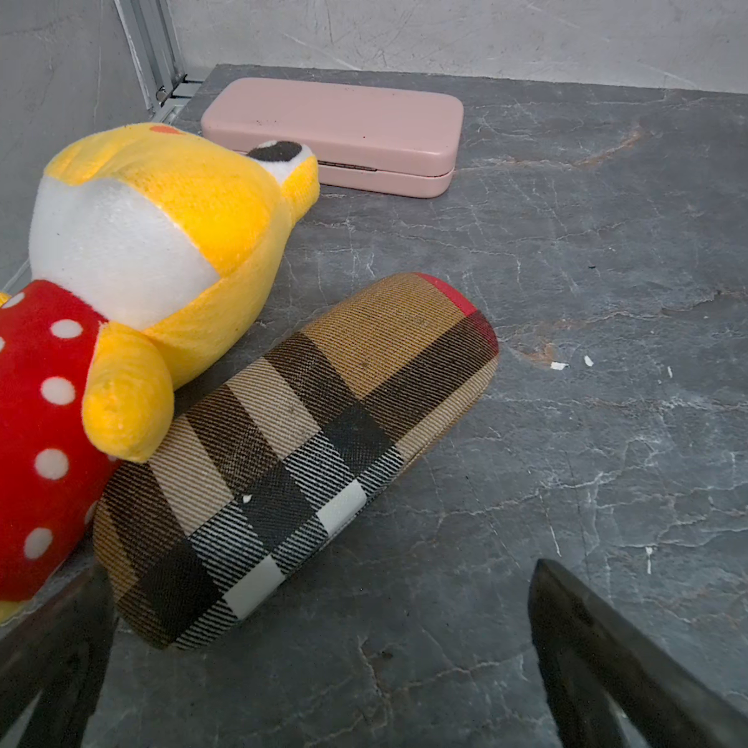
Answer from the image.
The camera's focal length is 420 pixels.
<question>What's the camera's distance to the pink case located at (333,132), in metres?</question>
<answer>0.245 metres</answer>
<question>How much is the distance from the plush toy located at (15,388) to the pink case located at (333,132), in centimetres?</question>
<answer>20.6 centimetres</answer>
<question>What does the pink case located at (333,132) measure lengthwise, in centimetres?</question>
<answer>15.7 centimetres</answer>
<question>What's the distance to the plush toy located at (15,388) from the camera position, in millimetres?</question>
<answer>115 millimetres</answer>
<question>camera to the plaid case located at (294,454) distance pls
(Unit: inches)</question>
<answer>5.2 inches</answer>
